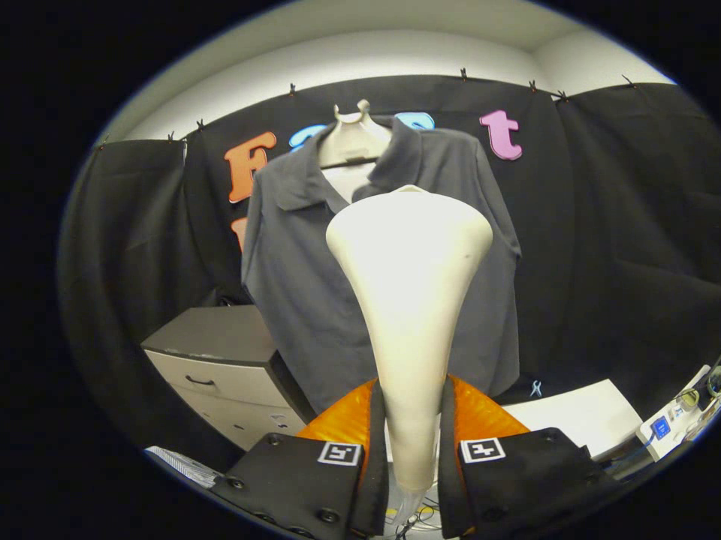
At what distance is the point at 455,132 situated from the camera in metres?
0.344

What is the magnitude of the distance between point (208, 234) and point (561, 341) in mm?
2048

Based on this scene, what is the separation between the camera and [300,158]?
372 mm

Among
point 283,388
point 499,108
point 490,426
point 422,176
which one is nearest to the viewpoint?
point 490,426

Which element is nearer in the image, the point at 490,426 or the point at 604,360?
the point at 490,426

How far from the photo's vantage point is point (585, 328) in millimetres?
840

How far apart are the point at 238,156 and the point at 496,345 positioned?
1.323 metres

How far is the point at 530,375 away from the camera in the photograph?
1.049m

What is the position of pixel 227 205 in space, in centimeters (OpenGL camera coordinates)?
(-68.9, 36.4, -104.1)

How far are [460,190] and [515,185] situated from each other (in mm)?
745

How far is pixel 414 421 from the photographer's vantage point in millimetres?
105

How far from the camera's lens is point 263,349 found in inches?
19.16

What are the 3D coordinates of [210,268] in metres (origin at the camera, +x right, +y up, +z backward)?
(-0.841, 0.015, -1.142)

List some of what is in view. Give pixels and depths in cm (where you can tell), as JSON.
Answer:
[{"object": "grey drawer cabinet", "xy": [221, 359], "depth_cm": 45.3}, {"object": "dark grey collared shirt", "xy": [301, 248], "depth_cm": 38.7}, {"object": "cream garment steamer", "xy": [410, 300], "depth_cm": 11.5}, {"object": "pale mannequin bust", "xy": [355, 139], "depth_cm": 37.5}, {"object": "white tabletop", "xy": [578, 420]}]

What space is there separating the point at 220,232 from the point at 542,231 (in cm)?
157.7

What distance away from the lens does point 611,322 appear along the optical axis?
74.9 cm

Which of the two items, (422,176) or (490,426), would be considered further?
(422,176)

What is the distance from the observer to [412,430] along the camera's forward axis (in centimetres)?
10.4
